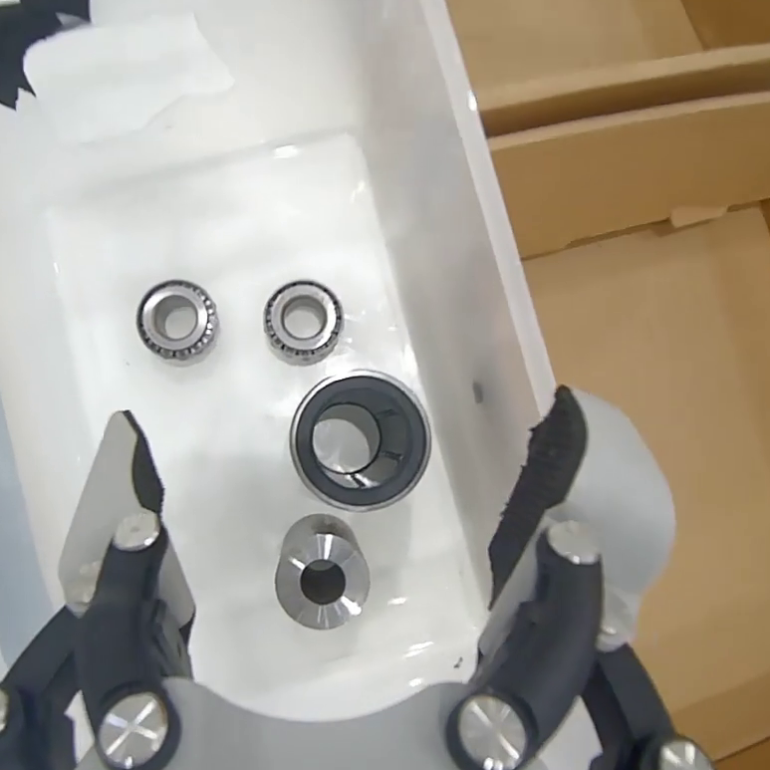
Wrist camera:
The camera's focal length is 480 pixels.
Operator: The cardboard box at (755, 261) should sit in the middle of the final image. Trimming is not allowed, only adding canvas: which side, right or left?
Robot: Right
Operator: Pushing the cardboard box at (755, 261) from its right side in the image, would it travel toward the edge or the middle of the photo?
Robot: The middle
